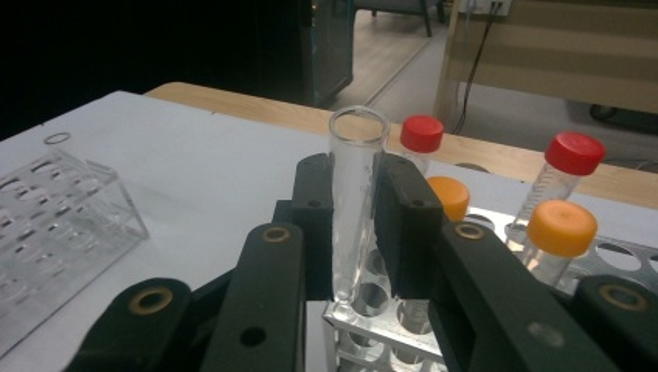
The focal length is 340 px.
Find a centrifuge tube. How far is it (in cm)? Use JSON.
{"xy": [574, 154], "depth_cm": 14.7}
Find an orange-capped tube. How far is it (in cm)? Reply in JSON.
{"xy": [562, 225], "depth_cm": 12.0}
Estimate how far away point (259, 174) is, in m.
0.364
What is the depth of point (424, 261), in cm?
8.1
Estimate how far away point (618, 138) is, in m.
1.685
